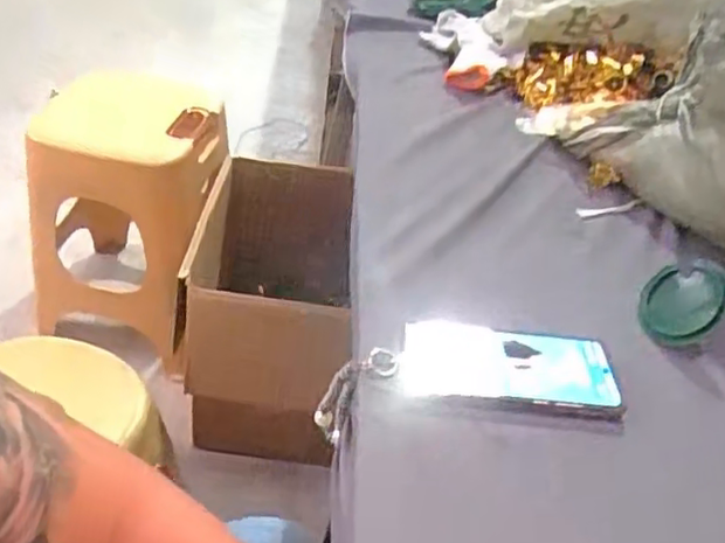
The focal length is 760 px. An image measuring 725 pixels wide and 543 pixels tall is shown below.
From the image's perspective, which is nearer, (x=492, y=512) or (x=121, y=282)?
(x=492, y=512)

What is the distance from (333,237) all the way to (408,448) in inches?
34.61

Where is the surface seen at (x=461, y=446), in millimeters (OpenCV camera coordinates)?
(74, 132, 576)

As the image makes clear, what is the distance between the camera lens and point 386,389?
578mm

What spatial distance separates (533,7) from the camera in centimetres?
121.5

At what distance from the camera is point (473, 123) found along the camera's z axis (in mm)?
1016

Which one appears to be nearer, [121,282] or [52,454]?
[52,454]

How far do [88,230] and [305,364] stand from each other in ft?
2.94

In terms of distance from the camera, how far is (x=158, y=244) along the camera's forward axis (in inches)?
53.44

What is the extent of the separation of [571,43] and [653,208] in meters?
0.43

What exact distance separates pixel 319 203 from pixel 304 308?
1.216 ft

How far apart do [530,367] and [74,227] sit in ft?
4.92

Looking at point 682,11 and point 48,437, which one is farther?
point 682,11

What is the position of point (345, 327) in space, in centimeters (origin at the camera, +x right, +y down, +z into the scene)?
(-2.6, 8.4, 113.3)

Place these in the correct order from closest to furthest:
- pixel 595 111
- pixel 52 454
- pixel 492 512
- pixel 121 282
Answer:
pixel 52 454 → pixel 492 512 → pixel 595 111 → pixel 121 282

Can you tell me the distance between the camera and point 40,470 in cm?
27.7

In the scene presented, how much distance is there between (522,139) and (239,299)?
18.74 inches

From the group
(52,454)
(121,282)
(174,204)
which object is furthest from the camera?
(121,282)

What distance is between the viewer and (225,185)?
1.48m

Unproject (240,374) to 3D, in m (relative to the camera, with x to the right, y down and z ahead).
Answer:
(-0.199, 0.167, 1.218)

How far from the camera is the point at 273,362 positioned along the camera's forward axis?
119.8 cm

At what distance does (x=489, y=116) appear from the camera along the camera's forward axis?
1030 millimetres

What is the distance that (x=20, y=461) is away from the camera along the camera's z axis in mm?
267
